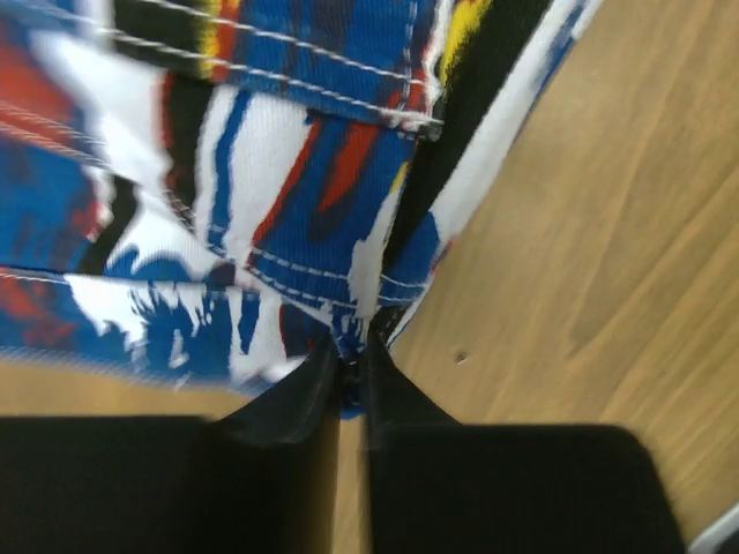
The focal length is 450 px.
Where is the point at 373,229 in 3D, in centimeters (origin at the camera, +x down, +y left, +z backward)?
(-1.6, 0.0, -13.4)

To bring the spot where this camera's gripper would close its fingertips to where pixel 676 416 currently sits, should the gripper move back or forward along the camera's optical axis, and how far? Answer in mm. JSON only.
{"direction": "forward", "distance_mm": 31}

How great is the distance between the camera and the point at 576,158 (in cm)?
13.5

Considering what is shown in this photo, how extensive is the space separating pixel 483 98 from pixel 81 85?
0.351 feet

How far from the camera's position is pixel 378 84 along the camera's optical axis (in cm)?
11.5

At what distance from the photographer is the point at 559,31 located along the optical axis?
4.44 inches

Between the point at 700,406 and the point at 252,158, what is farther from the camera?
the point at 700,406

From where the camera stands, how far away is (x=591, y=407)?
0.601 ft

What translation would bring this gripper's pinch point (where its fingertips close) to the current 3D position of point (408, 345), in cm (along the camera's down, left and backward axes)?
(0.6, -2.0, -2.8)

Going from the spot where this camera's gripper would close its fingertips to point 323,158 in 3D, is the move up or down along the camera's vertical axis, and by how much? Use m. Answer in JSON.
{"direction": "up", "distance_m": 0.053}

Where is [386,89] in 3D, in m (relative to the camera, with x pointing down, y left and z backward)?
(-0.049, -0.003, -0.115)

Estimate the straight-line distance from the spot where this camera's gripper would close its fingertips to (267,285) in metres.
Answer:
0.033

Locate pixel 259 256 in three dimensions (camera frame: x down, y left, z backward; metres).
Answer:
(-0.008, 0.036, -0.143)

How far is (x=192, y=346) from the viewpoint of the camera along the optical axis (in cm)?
16.5

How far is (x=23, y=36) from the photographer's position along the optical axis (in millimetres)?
114

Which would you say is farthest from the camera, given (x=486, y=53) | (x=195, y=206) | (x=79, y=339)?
(x=79, y=339)

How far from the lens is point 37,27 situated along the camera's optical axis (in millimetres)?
113

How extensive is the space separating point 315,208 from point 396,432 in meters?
0.106

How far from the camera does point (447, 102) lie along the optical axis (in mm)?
117

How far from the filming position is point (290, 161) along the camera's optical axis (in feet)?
0.415

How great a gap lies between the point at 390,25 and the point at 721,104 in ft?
0.308

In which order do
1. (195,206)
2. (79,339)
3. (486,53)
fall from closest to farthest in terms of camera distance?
(486,53) → (195,206) → (79,339)

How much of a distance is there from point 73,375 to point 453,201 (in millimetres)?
193

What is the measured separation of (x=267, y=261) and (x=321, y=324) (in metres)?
0.027

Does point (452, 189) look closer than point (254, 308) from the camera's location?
Yes

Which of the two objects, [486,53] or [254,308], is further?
[254,308]

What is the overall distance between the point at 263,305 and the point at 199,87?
0.227 ft
